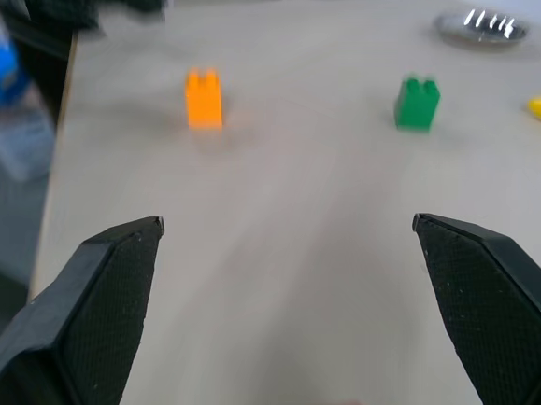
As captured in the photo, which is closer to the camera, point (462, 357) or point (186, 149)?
point (462, 357)

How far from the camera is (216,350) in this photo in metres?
0.18

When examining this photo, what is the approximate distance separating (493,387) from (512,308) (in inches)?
0.67

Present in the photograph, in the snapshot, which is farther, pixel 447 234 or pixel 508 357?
pixel 447 234

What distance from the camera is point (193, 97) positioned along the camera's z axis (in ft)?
1.05

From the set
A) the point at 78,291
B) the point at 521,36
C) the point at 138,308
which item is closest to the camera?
the point at 78,291

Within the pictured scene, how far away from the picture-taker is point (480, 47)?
529 millimetres

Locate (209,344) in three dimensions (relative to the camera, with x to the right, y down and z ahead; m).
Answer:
(-0.029, 0.069, 0.178)

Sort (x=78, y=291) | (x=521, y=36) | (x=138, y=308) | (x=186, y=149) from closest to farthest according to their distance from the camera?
(x=78, y=291), (x=138, y=308), (x=186, y=149), (x=521, y=36)

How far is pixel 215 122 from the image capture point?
1.100 feet

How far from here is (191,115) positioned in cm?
32.9

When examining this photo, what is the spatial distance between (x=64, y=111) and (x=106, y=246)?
1.079 feet

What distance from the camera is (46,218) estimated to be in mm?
241

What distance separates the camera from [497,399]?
6.8cm

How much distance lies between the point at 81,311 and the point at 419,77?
0.46m

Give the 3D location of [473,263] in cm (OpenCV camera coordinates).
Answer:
(4.2, 1.3, 7.5)

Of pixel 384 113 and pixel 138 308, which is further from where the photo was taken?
pixel 384 113

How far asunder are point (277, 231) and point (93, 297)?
18.0 centimetres

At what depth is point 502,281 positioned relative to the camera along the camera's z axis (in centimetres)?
6.6

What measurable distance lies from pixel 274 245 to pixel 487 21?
1.892 feet

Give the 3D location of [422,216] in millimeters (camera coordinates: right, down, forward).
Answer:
(41, 4, 99)

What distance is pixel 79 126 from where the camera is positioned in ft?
1.07
